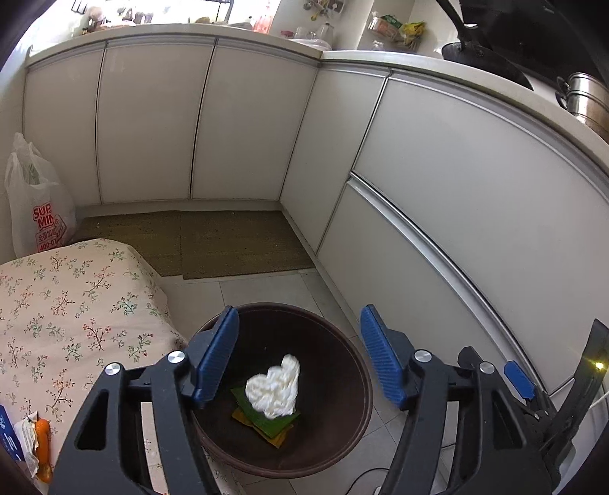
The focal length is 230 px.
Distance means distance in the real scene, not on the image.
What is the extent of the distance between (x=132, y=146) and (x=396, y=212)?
89.5 cm

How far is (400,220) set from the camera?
0.502 meters

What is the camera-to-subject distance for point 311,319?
0.365m

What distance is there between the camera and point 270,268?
0.848 meters

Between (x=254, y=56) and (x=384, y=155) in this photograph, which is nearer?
(x=384, y=155)

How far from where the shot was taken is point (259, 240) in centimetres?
95.7

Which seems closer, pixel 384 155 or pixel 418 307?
pixel 418 307

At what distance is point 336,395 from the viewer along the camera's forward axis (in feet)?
1.138

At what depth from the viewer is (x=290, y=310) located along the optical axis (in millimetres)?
366

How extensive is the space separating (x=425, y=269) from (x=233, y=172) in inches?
31.12

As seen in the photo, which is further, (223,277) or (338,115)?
(223,277)

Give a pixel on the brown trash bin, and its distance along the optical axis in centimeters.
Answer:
(358,430), 23.5 centimeters

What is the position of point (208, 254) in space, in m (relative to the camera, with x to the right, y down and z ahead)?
(-0.335, 0.009, 0.808)

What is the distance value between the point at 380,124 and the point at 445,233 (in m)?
0.327

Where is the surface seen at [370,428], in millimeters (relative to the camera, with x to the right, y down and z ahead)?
(186, 469, 473)

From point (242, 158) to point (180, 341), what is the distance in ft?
2.477

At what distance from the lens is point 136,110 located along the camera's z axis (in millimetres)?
550

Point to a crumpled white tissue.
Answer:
(274, 388)

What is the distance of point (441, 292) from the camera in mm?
412
